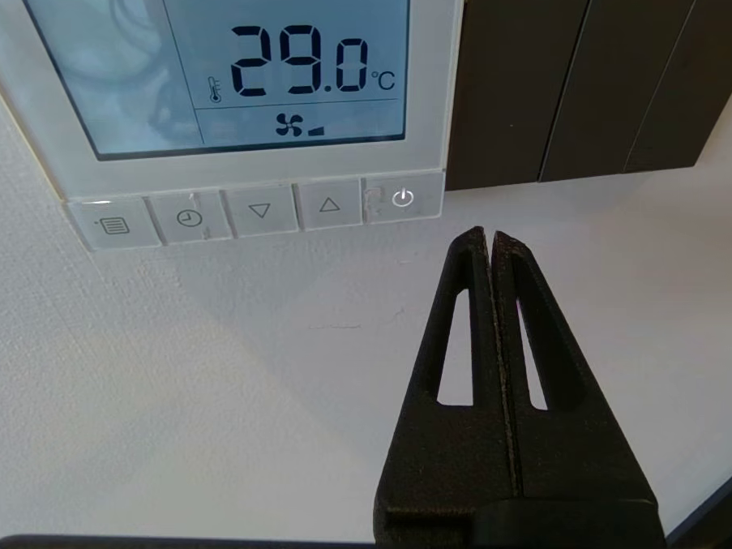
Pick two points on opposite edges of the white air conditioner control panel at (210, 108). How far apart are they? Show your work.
Physical size ≈ 8.9 cm
Endpoints: (10, 108), (451, 108)
Size in the image = 451 − 10 = 441 px
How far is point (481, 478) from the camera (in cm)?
7.3
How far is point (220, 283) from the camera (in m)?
0.166
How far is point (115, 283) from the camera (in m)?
0.155
